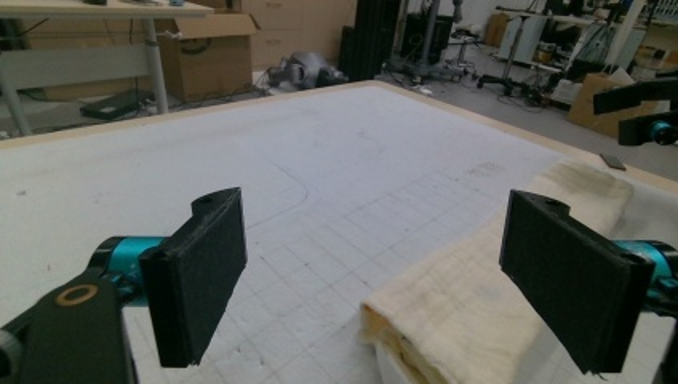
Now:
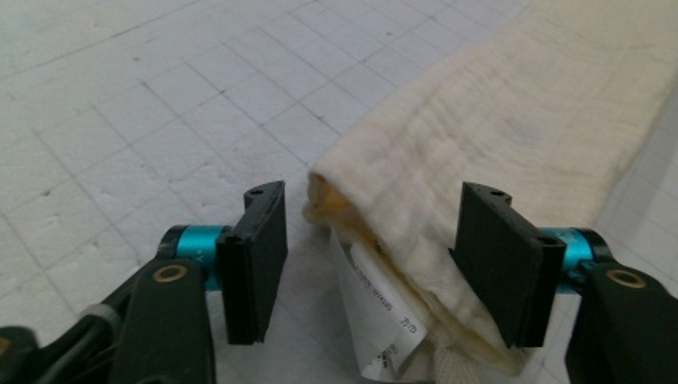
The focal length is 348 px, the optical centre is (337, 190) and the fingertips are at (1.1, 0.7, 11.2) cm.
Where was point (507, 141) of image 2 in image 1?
[480, 298]
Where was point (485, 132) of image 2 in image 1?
[465, 292]
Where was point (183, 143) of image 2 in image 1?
[285, 293]
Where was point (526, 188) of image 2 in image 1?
[491, 324]
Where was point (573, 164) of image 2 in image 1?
[516, 312]
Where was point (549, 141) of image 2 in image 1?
[505, 299]
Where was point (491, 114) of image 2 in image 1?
[469, 282]
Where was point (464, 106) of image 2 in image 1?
[451, 276]
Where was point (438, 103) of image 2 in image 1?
[435, 273]
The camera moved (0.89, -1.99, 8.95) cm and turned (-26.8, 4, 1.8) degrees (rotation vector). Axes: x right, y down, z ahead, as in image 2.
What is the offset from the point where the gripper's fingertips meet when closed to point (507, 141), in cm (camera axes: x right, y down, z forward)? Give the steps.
Same point in image 1: (480, 298)
Lens distortion: small
With the camera's turn undone = (480, 298) rotated by (26.8, -4, -1.8) degrees = (449, 127)
Shift in x = 449 - 507 = -58 px
Pixels from centre = 449 - 337 = 112 px
Depth = (focal length * move right - pixels from centre * move ahead) / shift = (348 * 0.89 - 112 * 8.95) / (-58) = (309.72 - 1002.4) / (-58) = -692.68 / (-58) = 11.9 cm
Right of the camera = (x - centre x) * depth / focal length = (507 - 337) * 11.9 / 348 = 5.8 cm
Down from the camera = (y - centre y) * depth / focal length = (141 - 190) * 11.9 / 348 = -1.7 cm
Offset = (right, down, depth) - fingertips = (5.8, -1.7, 11.9) - (1.1, 0.7, 11.2) = (4.7, -2.4, 0.7) cm
Between the fingers? no
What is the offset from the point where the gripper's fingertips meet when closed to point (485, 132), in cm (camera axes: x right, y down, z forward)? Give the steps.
Same point in image 1: (465, 292)
Lens distortion: small
With the camera's turn undone = (465, 292) rotated by (26.8, -4, -1.8) degrees = (436, 122)
Shift in x = 436 - 485 = -49 px
Pixels from centre = 436 - 337 = 99 px
Depth = (focal length * move right - pixels from centre * move ahead) / shift = (348 * 0.89 - 99 * 8.95) / (-49) = (309.72 - 886.05) / (-49) = -576.33 / (-49) = 11.8 cm
Right of the camera = (x - centre x) * depth / focal length = (485 - 337) * 11.8 / 348 = 5.0 cm
Down from the camera = (y - centre y) * depth / focal length = (132 - 190) * 11.8 / 348 = -2.0 cm
Offset = (right, down, depth) - fingertips = (5.0, -2.0, 11.8) - (1.1, 0.7, 11.2) = (3.9, -2.7, 0.6) cm
Between the fingers? no
